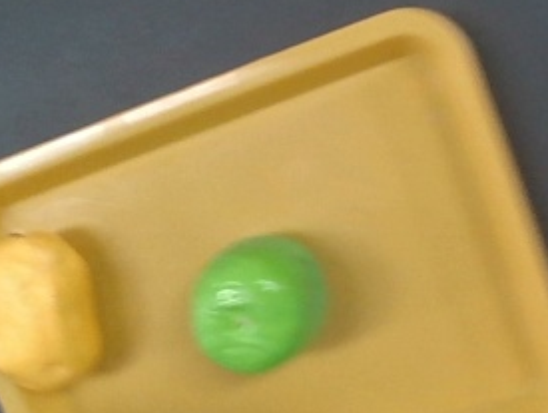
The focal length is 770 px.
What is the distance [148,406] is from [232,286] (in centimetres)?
12.4

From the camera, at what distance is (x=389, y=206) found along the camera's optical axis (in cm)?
45.1

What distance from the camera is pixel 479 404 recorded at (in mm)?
451

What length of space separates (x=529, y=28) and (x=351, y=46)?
0.338ft

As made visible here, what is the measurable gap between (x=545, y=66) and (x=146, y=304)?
10.88 inches

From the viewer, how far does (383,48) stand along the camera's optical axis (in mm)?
423

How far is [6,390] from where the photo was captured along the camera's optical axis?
477 millimetres

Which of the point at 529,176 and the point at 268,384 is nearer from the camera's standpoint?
the point at 529,176

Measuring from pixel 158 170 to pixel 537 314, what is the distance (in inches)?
9.32

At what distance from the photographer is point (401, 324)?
0.46 m

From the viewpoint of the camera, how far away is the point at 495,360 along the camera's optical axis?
1.463ft

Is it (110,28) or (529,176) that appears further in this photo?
(110,28)

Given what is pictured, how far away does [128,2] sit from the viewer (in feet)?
1.53

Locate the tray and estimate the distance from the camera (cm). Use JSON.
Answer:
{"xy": [433, 180], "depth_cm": 44.3}

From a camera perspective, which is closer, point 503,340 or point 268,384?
point 503,340

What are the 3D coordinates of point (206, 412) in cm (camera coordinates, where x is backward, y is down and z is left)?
(-48.5, 12.6, 4.0)

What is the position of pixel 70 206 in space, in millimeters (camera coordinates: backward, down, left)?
(-486, 0, 119)

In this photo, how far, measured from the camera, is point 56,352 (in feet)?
1.47
